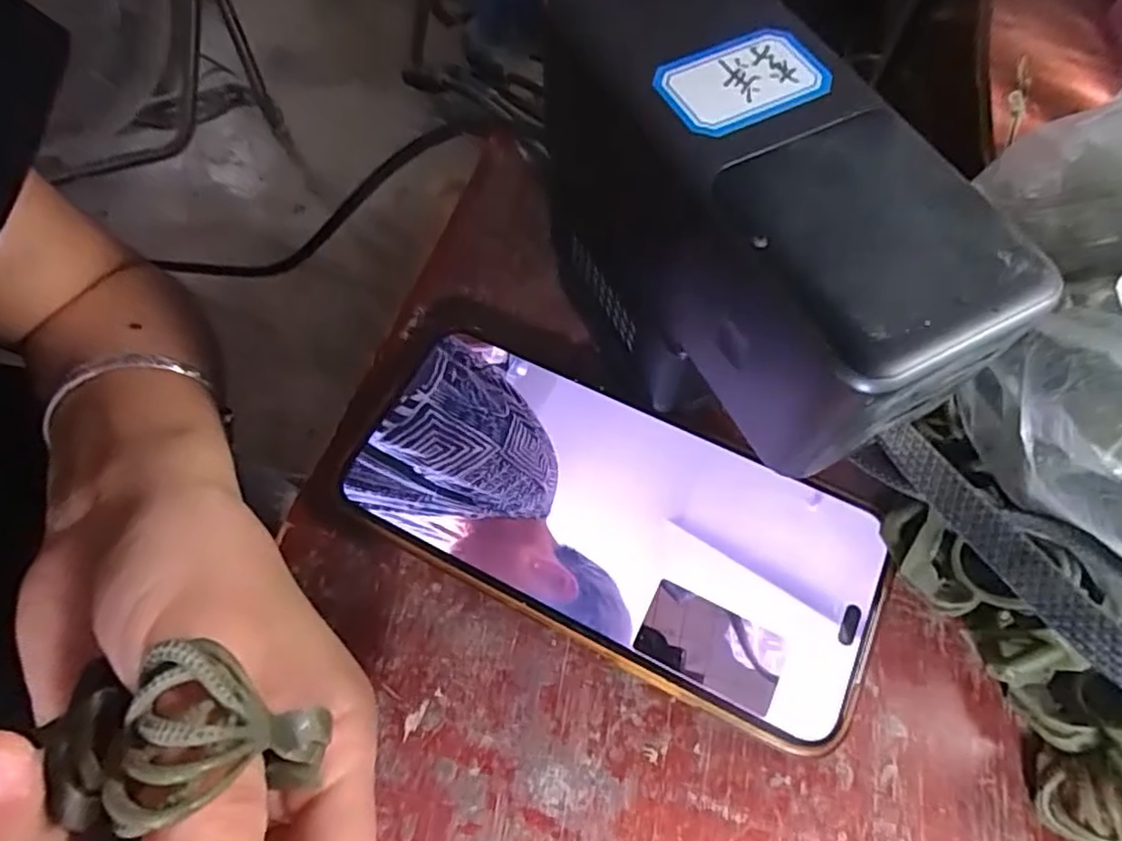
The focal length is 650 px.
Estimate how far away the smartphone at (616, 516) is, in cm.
19.8
